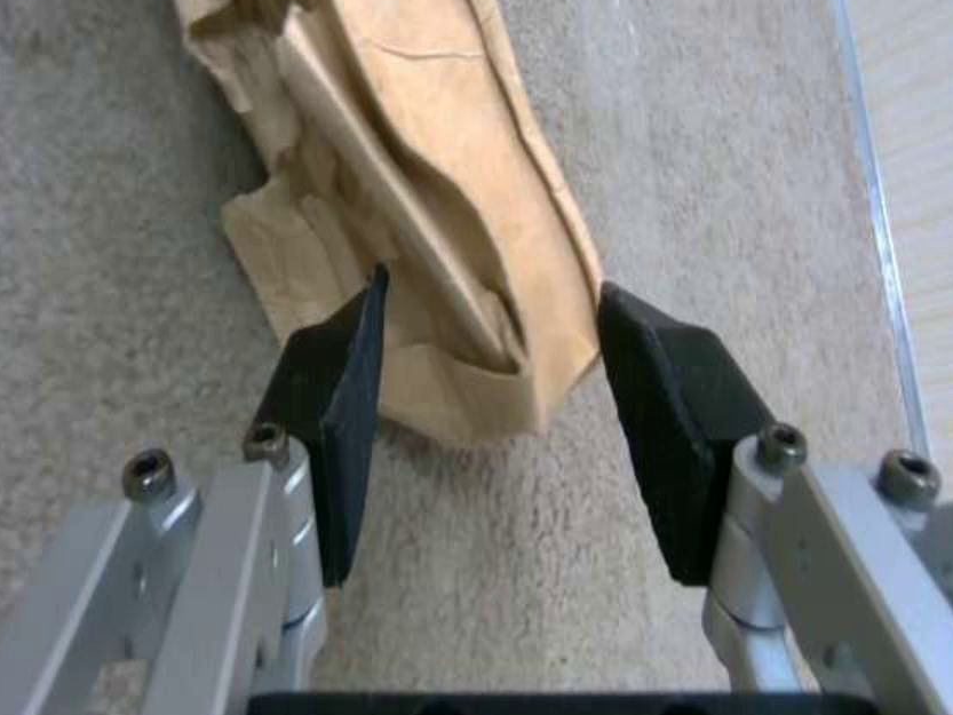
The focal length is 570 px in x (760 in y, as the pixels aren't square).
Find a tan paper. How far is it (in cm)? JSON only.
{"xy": [357, 45], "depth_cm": 11.3}
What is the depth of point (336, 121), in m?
0.11
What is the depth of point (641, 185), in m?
0.28
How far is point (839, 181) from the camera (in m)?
0.49
